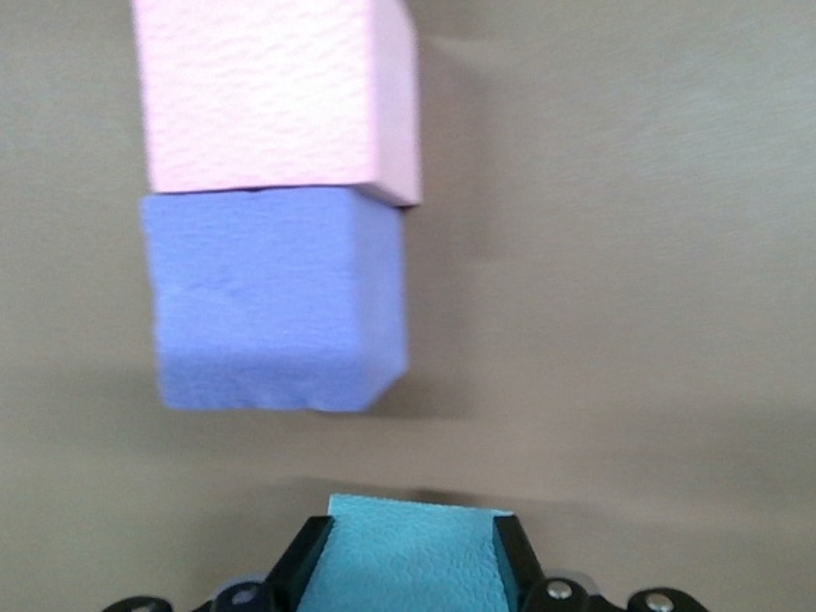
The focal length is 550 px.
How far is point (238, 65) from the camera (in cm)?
13.3
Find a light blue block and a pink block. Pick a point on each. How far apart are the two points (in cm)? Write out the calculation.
Light blue block: at (280, 282), depth ≈ 14.1 cm
Pink block: at (268, 92), depth ≈ 13.3 cm
Gap in the image plane ≈ 4.6 cm
Depth gap = 14.1 − 13.3 = 0.8 cm
Straight-line distance = √(gap in the image plane² + depth gap²) = √(4.6² + 0.8²) = 4.7 cm
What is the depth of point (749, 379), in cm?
18.9
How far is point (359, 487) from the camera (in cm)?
21.1
